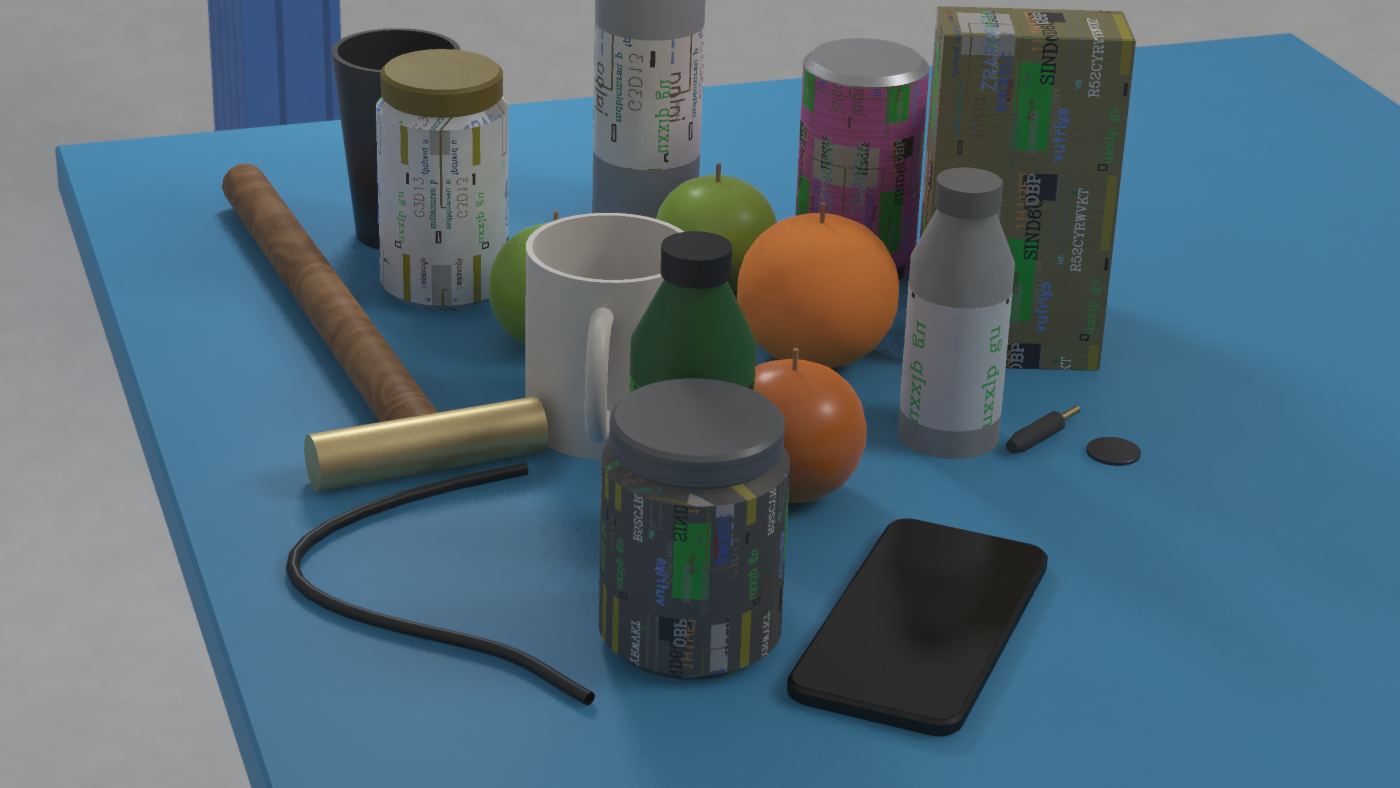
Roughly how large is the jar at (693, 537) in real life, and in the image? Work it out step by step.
Actual size ≈ 12.3 cm
Edge pixels: (691, 679), (697, 379)
Size in pixels = √((697 - 691)² + (679 - 379)²) = 300 px
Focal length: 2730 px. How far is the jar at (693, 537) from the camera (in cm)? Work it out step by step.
Distance from the camera = focal length · actual size / size in pixels = 2730 · 12.3 / 300 = 111.9 cm
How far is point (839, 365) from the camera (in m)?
1.362
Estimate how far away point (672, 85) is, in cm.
147.7
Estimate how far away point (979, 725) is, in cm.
109.8
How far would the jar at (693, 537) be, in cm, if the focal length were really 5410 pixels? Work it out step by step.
Distance from the camera = focal length · actual size / size in pixels = 5410 · 12.3 / 300 = 221.8 cm
